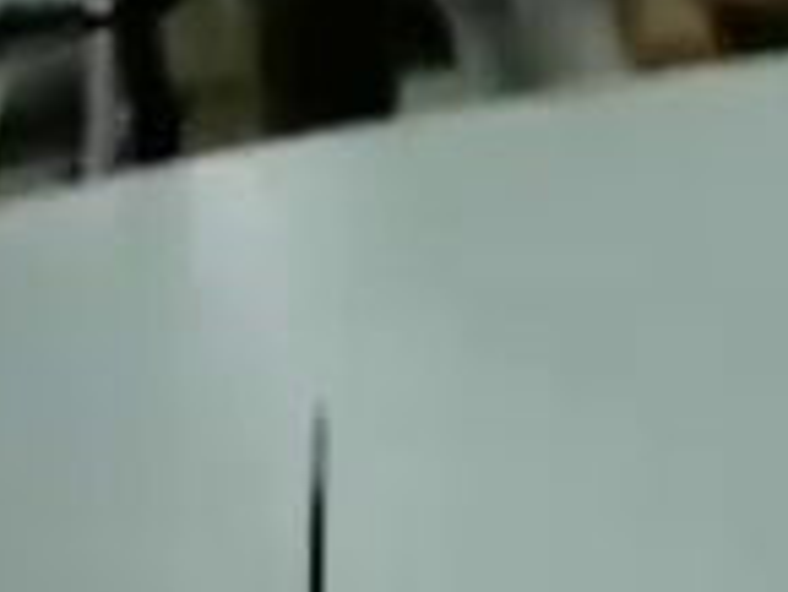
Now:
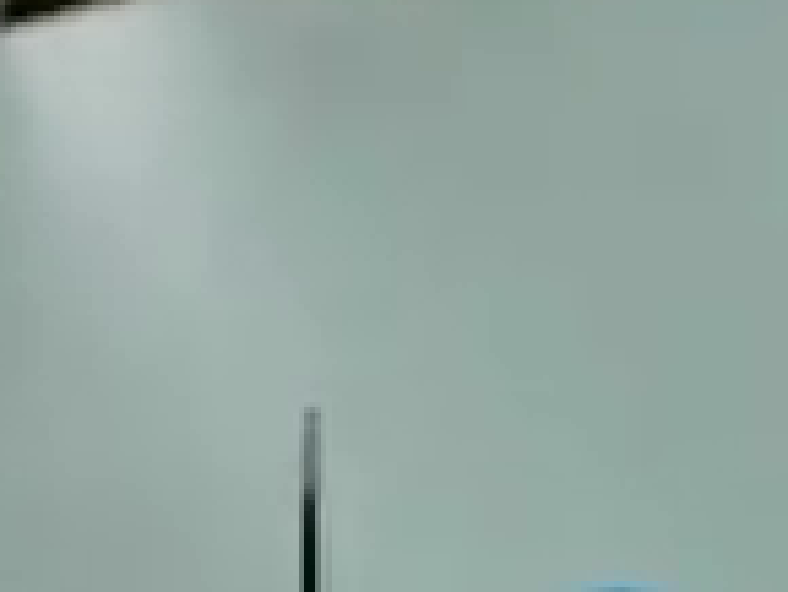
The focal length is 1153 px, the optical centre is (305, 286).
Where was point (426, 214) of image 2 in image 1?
[645, 359]
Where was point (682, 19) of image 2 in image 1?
out of view
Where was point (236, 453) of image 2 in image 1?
[528, 560]
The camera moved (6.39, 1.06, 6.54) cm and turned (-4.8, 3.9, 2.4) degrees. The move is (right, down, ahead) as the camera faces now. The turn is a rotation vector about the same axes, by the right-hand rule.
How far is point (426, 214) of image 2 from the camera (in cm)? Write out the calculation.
In image 1: (645, 359)
Lens distortion: too large to triangulate
Estimated depth ≈ 38.5 cm
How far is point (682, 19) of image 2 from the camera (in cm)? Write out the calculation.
In image 1: out of view, so can't triangulate
Estimated depth ≈ 55.2 cm
